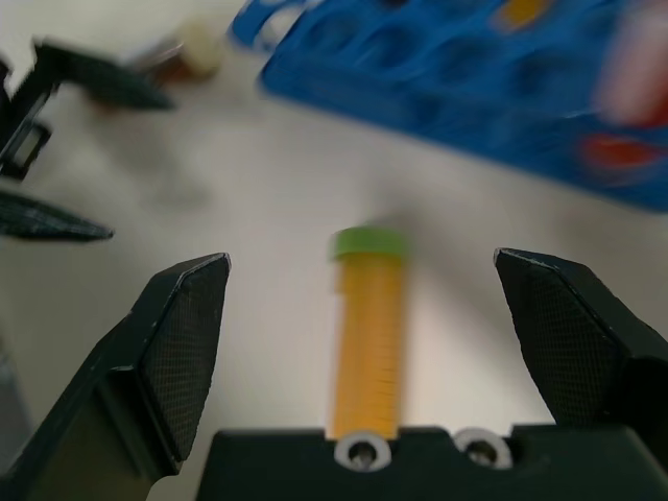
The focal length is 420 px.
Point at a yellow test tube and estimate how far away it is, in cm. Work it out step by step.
Position in the image: (370, 253)
Opposite edges: (341, 333), (402, 335)
Apparent span = sqrt((402 - 341)**2 + (335 - 333)**2) = 61 px
Actual span ~ 2.5 cm
Depth = focal length * actual span / apparent span = 420 * 2.5 / 61 = 17.2 cm
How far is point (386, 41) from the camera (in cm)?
19.6
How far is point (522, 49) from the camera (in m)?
0.172
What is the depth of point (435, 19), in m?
0.191
